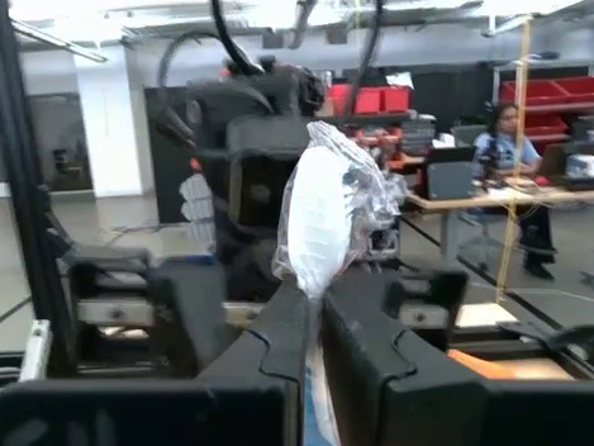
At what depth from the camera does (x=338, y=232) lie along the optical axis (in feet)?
0.348

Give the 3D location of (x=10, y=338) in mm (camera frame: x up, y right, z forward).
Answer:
(-703, -1735, 2342)

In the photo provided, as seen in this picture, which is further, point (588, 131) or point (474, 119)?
point (474, 119)

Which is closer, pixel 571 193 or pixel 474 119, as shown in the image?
pixel 571 193

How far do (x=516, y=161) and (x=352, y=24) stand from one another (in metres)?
2.908

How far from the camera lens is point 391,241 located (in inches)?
87.64

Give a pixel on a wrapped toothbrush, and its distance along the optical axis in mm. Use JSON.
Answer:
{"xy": [324, 210], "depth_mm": 108}

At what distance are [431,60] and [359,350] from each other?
17.398 ft

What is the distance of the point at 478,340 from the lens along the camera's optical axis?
25.66 inches

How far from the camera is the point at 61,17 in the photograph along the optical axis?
442.9 centimetres

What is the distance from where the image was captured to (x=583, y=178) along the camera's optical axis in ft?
7.857

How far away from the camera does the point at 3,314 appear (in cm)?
264.3

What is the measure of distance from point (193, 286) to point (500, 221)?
3929 millimetres

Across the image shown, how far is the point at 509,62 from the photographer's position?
15.785ft

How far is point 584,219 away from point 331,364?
206.29 inches

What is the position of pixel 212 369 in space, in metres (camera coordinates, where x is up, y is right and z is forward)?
(-0.022, -0.013, 0.059)

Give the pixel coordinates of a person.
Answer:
(514, 160)

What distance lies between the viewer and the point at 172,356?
0.164 meters

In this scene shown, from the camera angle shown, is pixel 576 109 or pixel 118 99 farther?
pixel 118 99
